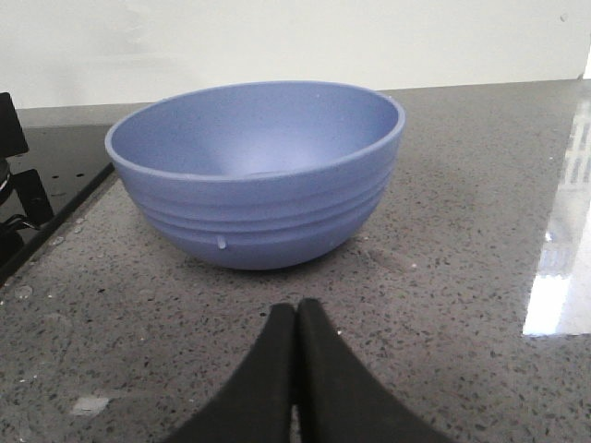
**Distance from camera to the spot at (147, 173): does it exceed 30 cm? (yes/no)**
no

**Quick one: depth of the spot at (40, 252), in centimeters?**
approximately 27.2 cm

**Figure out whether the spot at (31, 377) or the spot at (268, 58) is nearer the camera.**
the spot at (31, 377)

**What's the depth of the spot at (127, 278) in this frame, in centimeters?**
approximately 24.3 cm

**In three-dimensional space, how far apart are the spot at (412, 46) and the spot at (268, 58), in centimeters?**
approximately 16.9 cm

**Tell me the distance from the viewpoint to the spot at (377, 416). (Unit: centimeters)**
approximately 6.6 cm

